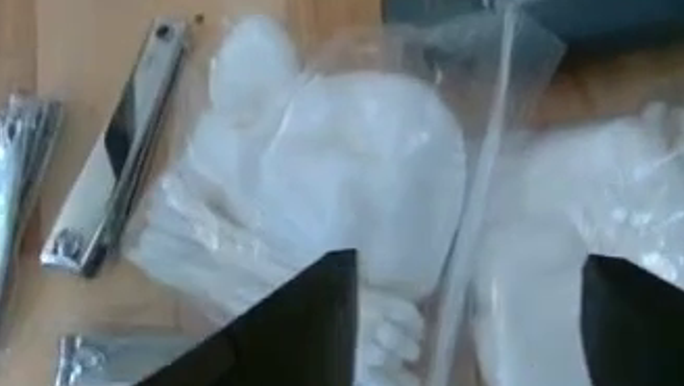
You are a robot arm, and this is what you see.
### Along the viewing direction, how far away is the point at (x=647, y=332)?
roughly 78 millimeters

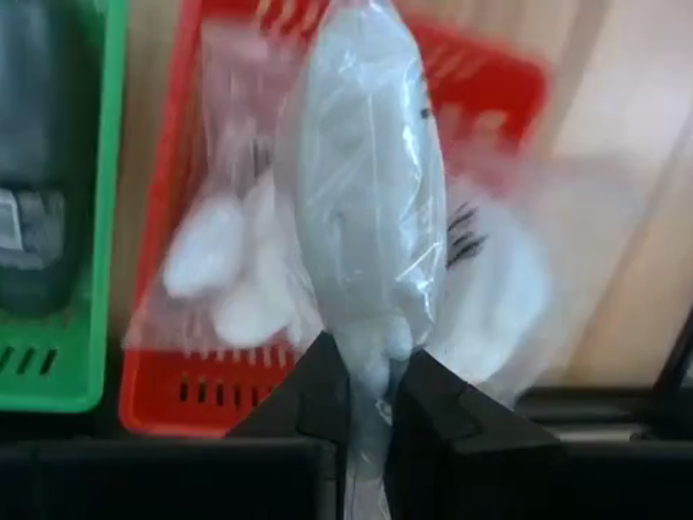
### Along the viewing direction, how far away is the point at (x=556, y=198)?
roughly 234 millimeters

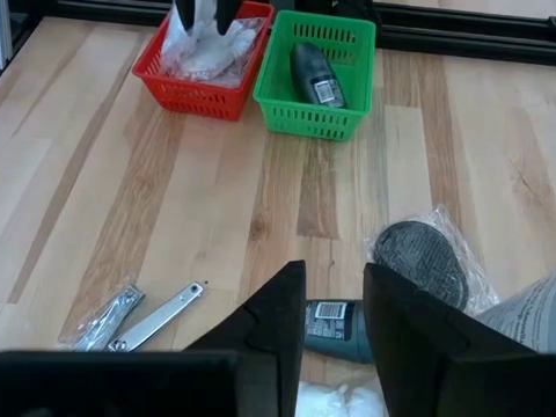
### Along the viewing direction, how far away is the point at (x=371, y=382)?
roughly 283 millimeters

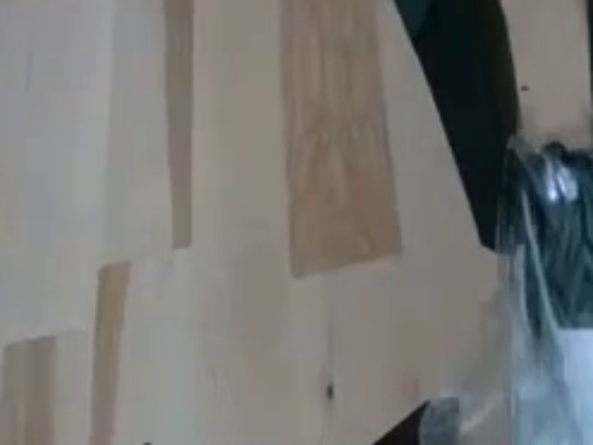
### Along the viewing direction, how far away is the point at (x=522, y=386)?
roughly 90 millimeters

